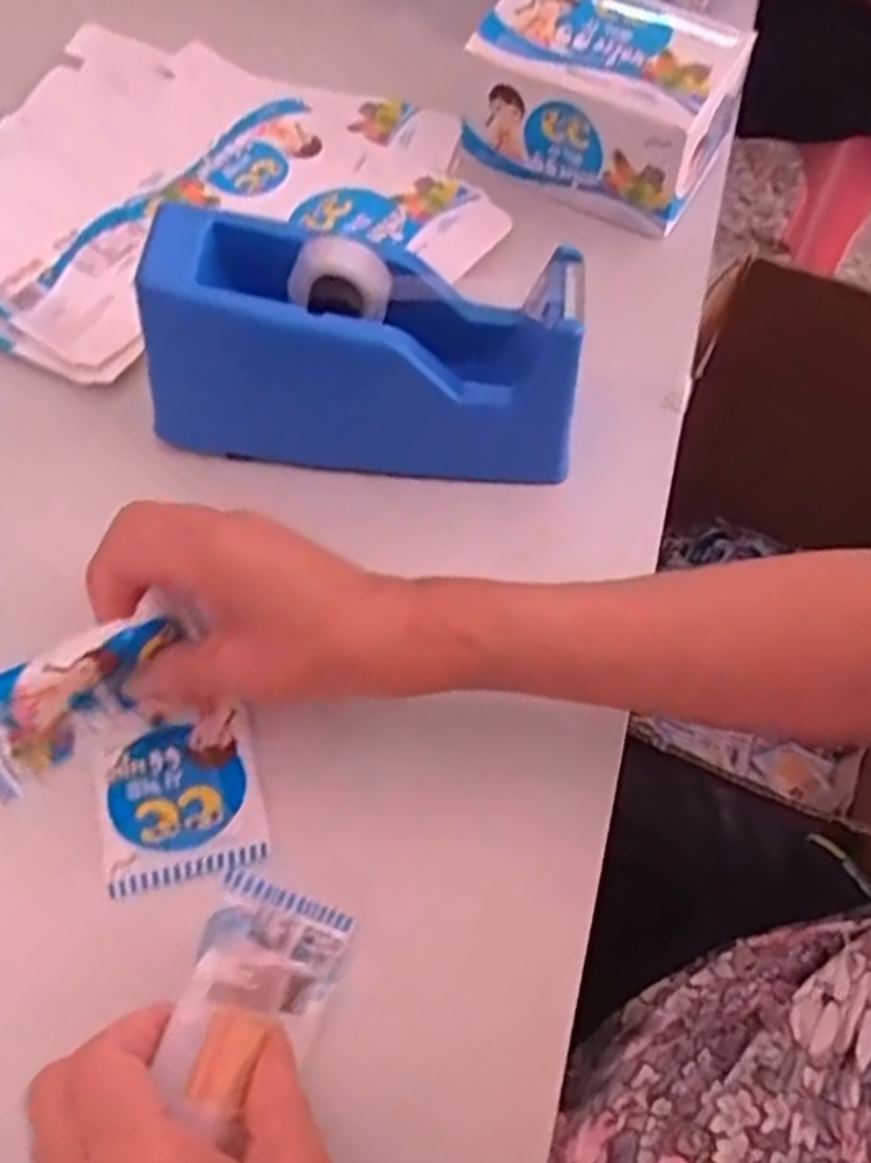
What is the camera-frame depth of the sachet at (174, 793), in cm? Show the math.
Edge pixels: (165, 721), (165, 887)
Physical size parallel to the image plane ≈ 6.8 cm
Apparent size = 887 − 721 = 166 px
Focal length ≈ 950 px
Distance = focal length × physical size ÷ apparent size = 950 × 6.8 ÷ 166 = 38.9 cm
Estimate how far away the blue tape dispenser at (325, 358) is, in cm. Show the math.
Edge pixels: (138, 313), (580, 364)
Physical size parallel to the image plane ≈ 20.9 cm
Apparent size = √((580 − 138)² + (364 − 313)²) = 445 px
Distance = focal length × physical size ÷ apparent size = 950 × 20.9 ÷ 445 = 44.6 cm
